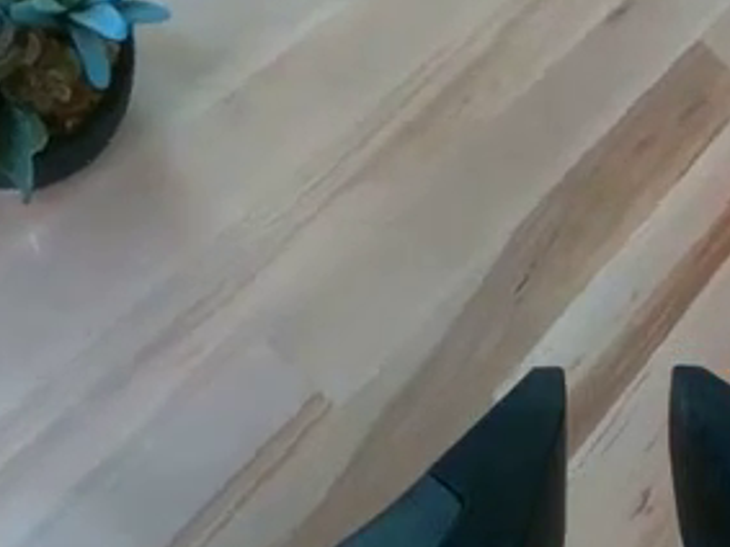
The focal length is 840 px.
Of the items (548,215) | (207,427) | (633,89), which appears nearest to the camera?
(207,427)

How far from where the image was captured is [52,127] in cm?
32.2

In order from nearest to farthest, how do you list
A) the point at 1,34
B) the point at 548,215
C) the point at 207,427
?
the point at 1,34 < the point at 207,427 < the point at 548,215

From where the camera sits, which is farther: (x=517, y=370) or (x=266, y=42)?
(x=266, y=42)

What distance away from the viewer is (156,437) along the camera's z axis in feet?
1.143

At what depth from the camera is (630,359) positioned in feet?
1.223

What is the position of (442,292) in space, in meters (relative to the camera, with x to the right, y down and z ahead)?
(0.036, 0.009, 0.377)

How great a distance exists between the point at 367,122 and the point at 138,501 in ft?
0.616

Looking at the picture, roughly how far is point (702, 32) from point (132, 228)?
310 mm

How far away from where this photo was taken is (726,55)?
17.07 inches

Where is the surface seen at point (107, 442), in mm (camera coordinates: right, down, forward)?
(-95, 64, 346)

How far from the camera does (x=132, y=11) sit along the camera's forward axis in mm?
315

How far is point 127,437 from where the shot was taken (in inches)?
13.68

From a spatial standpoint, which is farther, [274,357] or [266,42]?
[266,42]

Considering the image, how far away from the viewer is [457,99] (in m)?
0.409

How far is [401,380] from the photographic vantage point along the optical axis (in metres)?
0.362

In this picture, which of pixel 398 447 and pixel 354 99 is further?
pixel 354 99

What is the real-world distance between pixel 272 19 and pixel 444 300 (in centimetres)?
15.9

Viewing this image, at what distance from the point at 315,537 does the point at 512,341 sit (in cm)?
11.5

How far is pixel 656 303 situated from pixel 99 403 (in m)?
0.243

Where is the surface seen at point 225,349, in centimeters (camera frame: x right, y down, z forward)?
(-5.4, 3.1, 36.1)

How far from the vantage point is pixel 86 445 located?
13.60 inches

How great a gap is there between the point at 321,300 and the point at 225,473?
0.260 feet
